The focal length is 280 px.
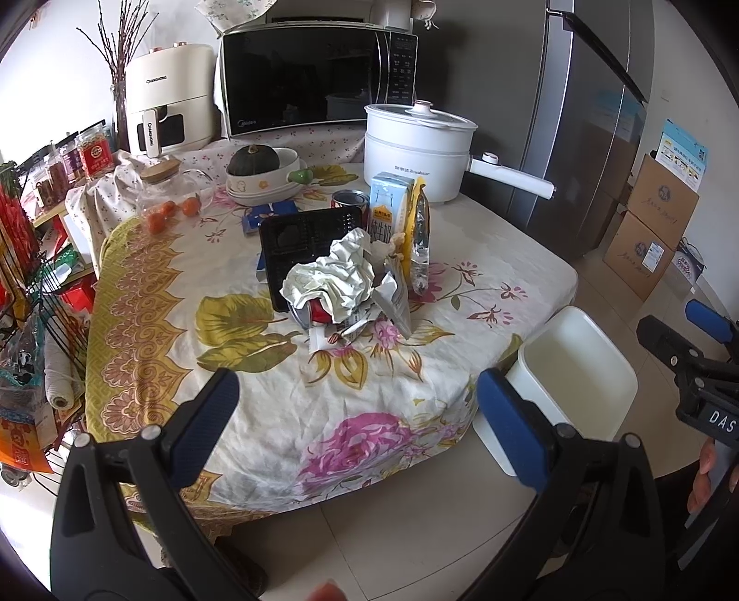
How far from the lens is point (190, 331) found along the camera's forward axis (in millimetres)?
299

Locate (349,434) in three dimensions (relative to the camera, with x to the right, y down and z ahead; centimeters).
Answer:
(-0.7, 13.2, 23.9)

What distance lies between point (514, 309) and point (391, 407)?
0.217m

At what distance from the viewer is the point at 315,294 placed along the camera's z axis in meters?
0.267

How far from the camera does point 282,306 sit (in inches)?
12.92

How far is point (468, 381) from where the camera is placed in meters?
0.270

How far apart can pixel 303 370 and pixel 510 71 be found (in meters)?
0.753

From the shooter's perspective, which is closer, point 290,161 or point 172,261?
point 172,261

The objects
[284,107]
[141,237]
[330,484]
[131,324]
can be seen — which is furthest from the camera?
[284,107]

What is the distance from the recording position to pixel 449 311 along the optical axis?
0.336 meters

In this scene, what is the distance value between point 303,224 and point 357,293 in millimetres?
105

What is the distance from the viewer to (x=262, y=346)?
0.295m

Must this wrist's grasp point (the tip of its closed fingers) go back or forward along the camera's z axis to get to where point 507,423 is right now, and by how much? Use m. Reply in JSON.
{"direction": "back", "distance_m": 0.051}

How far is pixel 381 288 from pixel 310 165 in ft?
1.733

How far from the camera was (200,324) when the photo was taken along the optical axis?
30.8cm

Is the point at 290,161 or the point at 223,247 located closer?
the point at 223,247

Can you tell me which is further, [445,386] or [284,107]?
[284,107]

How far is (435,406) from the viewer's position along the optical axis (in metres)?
0.264

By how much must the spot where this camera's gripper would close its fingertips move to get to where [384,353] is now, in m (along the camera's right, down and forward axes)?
(0.030, 0.032, 0.167)

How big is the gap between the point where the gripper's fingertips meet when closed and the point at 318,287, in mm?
147

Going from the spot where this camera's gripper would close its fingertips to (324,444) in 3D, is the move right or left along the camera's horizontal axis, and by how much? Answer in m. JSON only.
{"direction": "left", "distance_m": 0.029}

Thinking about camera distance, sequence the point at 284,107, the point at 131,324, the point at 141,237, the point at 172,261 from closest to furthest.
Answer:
the point at 131,324 → the point at 172,261 → the point at 141,237 → the point at 284,107

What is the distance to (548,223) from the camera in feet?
2.067

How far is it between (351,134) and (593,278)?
3.604 feet

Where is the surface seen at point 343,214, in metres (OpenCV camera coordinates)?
(-0.015, -0.088, 0.315)

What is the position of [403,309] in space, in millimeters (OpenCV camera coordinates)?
(49, 20, 296)

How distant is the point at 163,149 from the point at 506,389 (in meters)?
0.751
